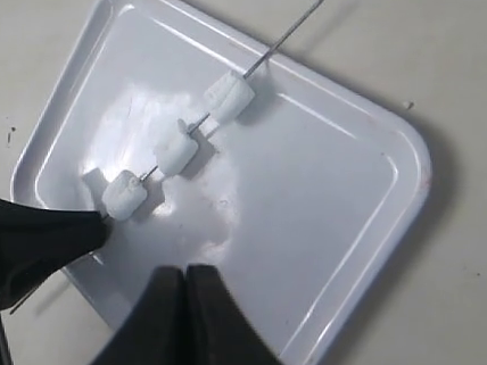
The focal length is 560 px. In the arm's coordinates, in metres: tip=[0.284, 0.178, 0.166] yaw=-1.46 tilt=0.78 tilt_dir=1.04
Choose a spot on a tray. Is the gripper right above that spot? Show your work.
Tray: pixel (297, 197)
Going straight down, the gripper lands at: (420, 252)
Gap right in the image: about -0.060 m
Gap up in the image: about 0.026 m
Image right, in the arm's axes = (cos(yaw), sin(yaw)) = (cos(-1.46), sin(-1.46)) = (0.111, -0.994)
Image up, in the arm's axes = (-sin(yaw), cos(yaw)) = (0.994, 0.111)
Move = gap right * image right + gap up * image up = -0.060 * (0.111, -0.994) + 0.026 * (0.994, 0.111) = (0.019, 0.063) m
Goal = tip + move = (0.284, 0.178) + (0.019, 0.063) = (0.303, 0.241) m
Distance to move = sqrt(0.019^2 + 0.063^2) = 0.066 m
Lined up (within 0.02 m)? 0.066 >= 0.02, so no
